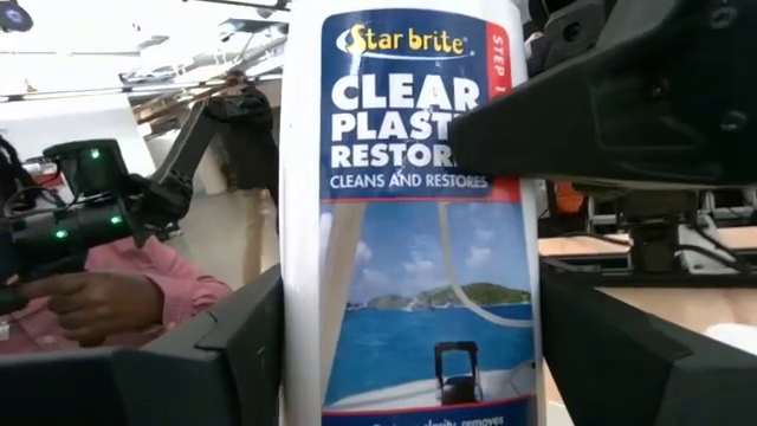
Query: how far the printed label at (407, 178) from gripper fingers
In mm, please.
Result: 33
